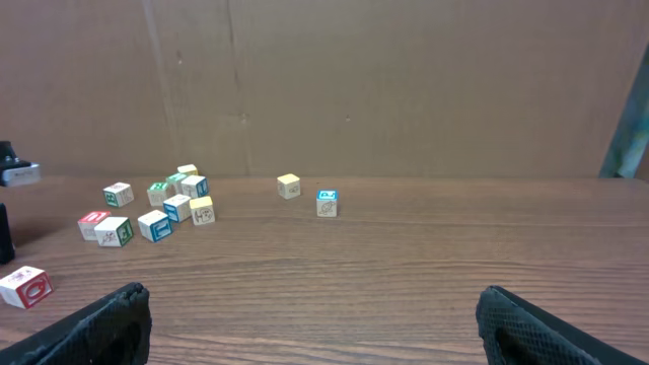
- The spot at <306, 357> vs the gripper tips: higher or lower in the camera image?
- Lower.
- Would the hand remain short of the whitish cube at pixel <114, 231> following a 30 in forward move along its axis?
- No.
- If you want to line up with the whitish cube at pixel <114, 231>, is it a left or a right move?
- Left.
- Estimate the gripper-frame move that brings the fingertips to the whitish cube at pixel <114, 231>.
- Left by 10.9 in / down by 6.7 in / forward by 11.5 in.
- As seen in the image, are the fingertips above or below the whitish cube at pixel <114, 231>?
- Below.
